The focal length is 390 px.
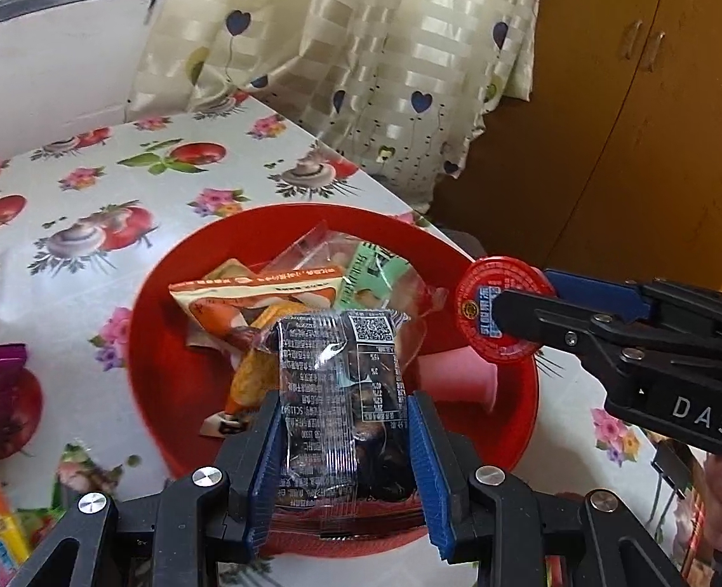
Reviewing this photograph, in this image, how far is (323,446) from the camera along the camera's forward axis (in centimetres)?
10.5

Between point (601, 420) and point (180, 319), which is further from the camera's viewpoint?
point (601, 420)

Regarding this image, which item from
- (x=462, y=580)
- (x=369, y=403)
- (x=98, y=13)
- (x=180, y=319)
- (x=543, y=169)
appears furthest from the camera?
(x=543, y=169)

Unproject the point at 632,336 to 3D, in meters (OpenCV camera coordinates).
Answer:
(0.085, 0.013, 0.100)

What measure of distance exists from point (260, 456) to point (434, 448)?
0.04m

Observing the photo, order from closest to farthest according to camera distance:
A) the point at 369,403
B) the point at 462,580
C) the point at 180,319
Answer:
the point at 369,403 → the point at 462,580 → the point at 180,319

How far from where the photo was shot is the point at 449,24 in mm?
621

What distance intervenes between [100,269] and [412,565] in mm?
287

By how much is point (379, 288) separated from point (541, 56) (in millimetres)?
844

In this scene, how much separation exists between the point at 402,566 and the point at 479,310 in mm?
129

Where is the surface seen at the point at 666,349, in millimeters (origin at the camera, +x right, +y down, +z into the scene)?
(96, 17, 94)

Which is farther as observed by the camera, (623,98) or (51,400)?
(623,98)

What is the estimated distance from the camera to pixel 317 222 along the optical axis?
27.1 centimetres

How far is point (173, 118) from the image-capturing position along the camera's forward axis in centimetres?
48.1

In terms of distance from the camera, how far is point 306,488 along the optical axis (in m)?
0.10

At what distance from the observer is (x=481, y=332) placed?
6.46 inches

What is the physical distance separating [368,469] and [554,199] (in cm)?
90.6

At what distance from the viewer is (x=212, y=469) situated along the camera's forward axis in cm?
7.6

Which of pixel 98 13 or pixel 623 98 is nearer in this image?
pixel 98 13

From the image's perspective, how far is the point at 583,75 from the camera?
658mm

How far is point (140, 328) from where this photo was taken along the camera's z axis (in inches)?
6.69

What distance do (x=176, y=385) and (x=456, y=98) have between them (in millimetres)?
801

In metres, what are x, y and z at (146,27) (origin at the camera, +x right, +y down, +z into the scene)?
(-0.307, -0.394, 0.408)
